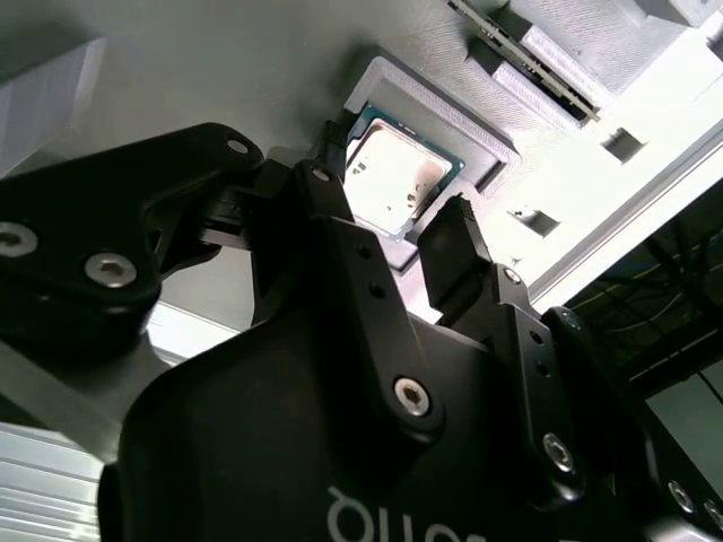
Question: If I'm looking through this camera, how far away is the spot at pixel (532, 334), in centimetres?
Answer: 10.2 centimetres

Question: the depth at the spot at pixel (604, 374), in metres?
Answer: 0.103 metres

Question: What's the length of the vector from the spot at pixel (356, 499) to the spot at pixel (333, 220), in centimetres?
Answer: 5.6 centimetres

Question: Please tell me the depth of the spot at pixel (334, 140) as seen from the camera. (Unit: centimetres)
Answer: 13.2 centimetres

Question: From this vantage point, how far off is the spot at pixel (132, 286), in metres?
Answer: 0.066 metres

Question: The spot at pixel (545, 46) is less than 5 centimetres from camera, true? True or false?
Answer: false

